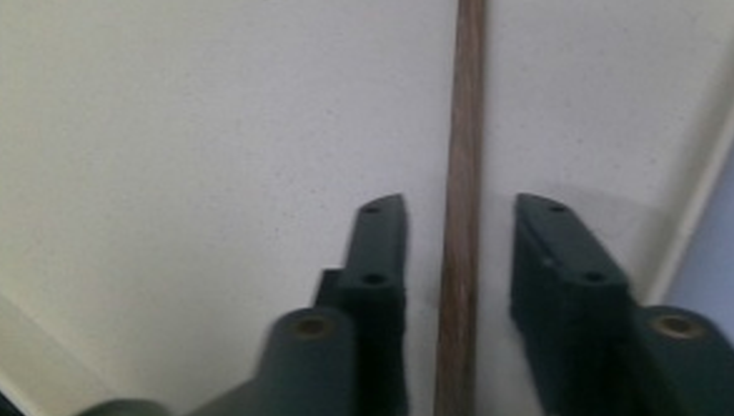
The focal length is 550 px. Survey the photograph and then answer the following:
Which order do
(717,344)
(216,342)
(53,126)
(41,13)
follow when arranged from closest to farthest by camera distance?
(717,344)
(216,342)
(53,126)
(41,13)

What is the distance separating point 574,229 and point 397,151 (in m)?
0.059

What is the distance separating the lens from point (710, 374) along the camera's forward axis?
0.181ft

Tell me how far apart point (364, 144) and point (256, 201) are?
0.031m

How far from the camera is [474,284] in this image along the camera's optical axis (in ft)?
0.375

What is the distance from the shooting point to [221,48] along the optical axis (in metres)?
0.164

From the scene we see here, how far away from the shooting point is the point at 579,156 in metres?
0.114

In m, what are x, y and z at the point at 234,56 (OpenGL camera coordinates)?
(-0.038, 0.044, -0.161)

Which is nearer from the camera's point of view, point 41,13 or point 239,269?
point 239,269

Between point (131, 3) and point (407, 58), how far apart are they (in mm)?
103

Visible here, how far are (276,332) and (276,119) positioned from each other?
0.289ft

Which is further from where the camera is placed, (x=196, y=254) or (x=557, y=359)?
(x=196, y=254)

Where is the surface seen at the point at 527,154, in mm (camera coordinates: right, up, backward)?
(36, 12, -119)

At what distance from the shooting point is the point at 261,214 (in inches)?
5.51

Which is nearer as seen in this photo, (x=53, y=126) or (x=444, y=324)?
(x=444, y=324)

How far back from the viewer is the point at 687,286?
0.100m

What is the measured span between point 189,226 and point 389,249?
3.20 inches

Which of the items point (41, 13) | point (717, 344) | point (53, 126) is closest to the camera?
point (717, 344)

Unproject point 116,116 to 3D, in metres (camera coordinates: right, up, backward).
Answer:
(-0.075, 0.028, -0.171)

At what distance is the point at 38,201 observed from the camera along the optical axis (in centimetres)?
17.1

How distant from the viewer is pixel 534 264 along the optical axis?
7.8 centimetres

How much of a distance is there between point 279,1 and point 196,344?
9.8 cm

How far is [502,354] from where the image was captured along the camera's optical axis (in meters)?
0.108
